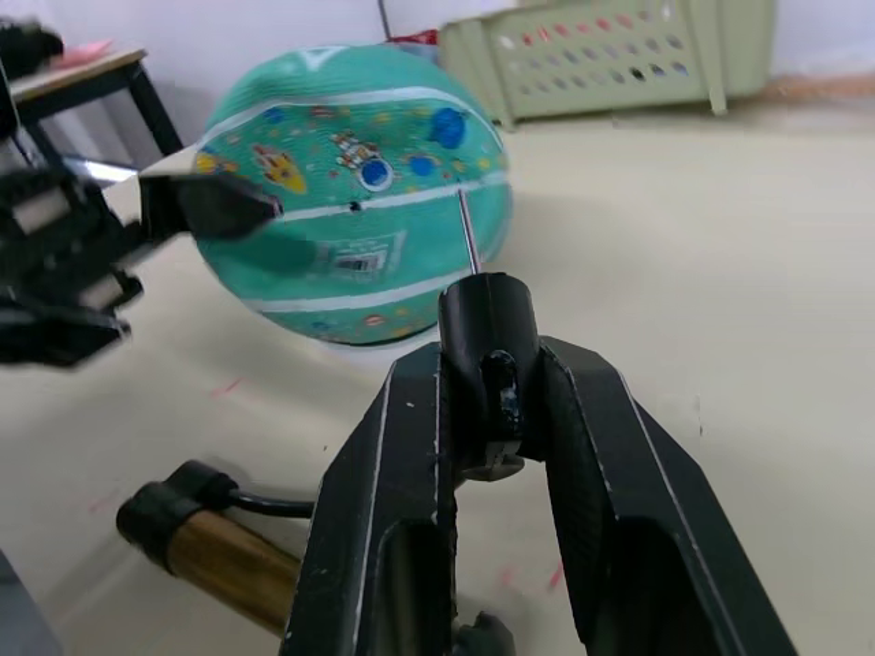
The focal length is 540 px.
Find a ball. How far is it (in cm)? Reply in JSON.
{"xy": [358, 192], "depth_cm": 27.3}
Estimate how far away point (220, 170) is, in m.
0.268
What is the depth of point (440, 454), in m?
0.066
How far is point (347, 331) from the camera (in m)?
0.277
